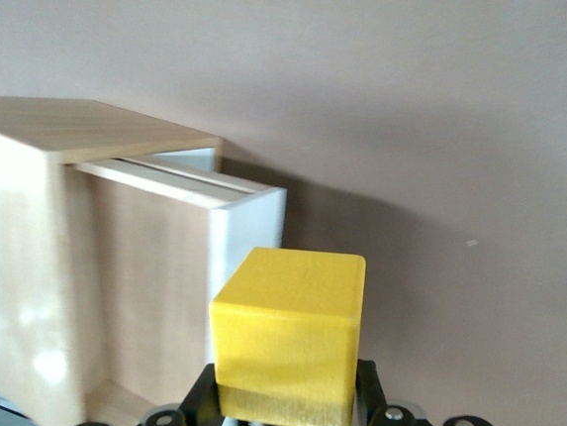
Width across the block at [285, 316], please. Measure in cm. Just about 5.0cm.
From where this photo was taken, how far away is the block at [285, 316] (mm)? The block at [285, 316] sits about 125mm away.
